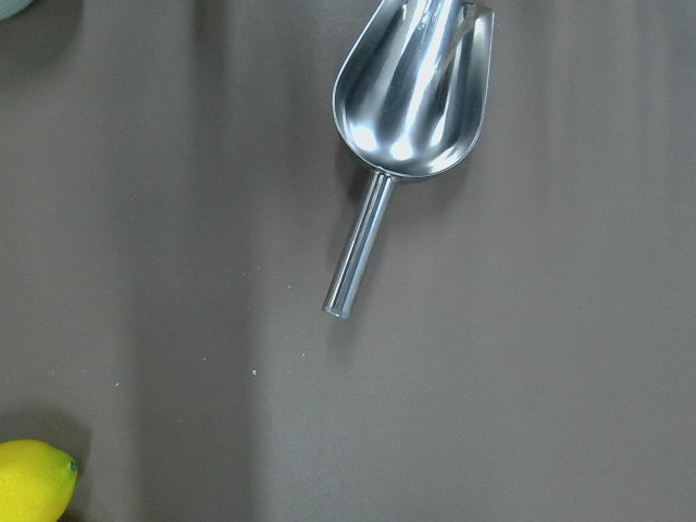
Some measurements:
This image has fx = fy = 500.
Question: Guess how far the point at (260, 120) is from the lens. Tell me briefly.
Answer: Looks like 36 cm.

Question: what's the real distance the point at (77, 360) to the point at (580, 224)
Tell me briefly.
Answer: They're about 38 cm apart.

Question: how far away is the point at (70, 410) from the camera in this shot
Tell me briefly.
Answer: About 36 cm from the camera.

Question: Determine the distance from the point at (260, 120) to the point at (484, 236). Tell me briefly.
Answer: About 18 cm apart.

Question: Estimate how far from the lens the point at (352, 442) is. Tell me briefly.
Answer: I'd say 37 cm.

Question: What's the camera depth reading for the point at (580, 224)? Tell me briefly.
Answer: Looks like 37 cm.

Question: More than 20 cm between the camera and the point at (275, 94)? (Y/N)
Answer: Y

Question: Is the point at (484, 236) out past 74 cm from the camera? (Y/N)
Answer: N

